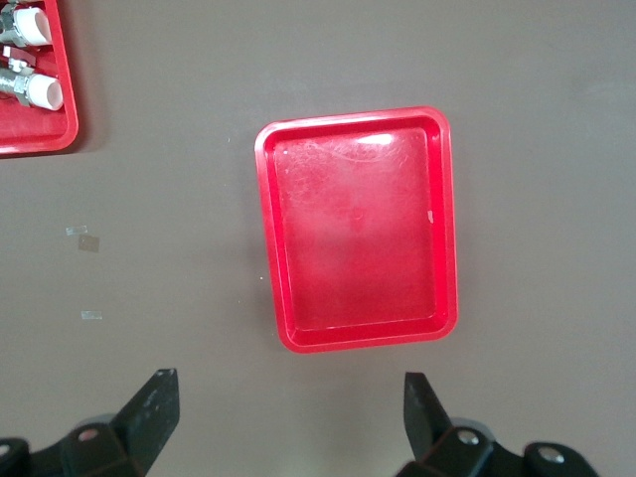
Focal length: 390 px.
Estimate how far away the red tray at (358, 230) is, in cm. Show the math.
Actual size: about 33.1 cm
Edges: (349, 115), (374, 346)
Size in the image = sqrt((374 - 349)^2 + (346 - 115)^2) = 232 px
Distance = focal length * actual size / size in the image = 390 * 33.1 / 232 = 55.6 cm
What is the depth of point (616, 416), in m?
0.627
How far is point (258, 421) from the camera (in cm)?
62.3
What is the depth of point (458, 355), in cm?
60.5
